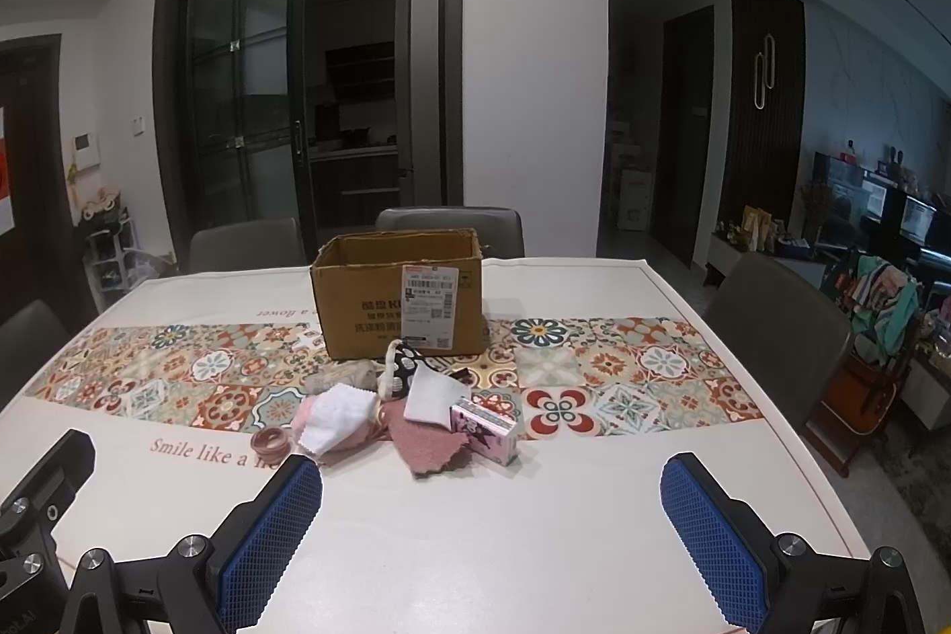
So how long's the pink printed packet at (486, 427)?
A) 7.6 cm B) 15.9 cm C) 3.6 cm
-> A) 7.6 cm
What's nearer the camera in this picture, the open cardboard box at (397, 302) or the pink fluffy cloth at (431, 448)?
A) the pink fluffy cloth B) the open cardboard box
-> A) the pink fluffy cloth
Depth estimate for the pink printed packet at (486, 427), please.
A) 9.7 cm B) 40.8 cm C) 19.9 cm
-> B) 40.8 cm
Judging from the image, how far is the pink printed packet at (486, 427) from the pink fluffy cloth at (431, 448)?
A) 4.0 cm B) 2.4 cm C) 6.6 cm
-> C) 6.6 cm
